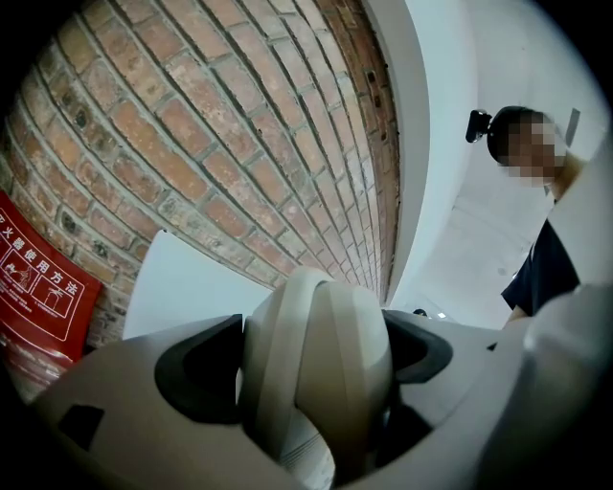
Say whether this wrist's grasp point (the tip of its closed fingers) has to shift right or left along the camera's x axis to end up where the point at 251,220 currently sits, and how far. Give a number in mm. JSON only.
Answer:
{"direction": "left", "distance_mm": 138}

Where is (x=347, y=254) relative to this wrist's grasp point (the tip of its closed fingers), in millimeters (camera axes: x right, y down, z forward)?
(167, -8, 537)

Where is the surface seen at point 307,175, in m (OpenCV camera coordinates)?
(-0.002, -0.168, 0.335)

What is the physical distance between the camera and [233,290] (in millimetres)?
294

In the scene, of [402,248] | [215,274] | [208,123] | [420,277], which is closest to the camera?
[208,123]

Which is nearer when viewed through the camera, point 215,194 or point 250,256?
point 215,194

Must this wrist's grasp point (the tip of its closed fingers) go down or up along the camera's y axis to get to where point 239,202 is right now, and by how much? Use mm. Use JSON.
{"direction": "up", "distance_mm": 140}

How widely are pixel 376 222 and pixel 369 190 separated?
0.686ft

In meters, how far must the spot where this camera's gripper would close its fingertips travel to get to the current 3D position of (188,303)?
0.19

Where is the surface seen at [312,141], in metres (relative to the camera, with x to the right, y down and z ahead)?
(0.009, -0.236, 0.291)

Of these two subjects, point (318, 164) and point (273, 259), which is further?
point (273, 259)

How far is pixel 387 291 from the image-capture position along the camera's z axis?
197.8cm

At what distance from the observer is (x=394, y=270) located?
1.26 m

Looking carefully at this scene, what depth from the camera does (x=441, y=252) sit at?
8.220 feet

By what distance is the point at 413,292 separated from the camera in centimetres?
261.2

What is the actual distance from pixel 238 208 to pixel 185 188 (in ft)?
0.36

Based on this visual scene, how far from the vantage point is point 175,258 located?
0.20 metres

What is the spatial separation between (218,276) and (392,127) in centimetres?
69.5

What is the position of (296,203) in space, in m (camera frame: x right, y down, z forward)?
(-0.031, -0.104, 0.359)

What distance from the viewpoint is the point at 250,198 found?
28.7 cm

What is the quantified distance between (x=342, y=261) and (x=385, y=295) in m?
1.95

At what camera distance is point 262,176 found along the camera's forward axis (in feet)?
0.91

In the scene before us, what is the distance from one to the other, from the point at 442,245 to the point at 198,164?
3736 mm

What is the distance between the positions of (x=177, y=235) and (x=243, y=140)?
0.738 ft

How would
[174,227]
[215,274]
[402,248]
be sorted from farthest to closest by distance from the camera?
[402,248]
[215,274]
[174,227]

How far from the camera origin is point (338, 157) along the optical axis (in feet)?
1.16

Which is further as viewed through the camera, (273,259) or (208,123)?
(273,259)
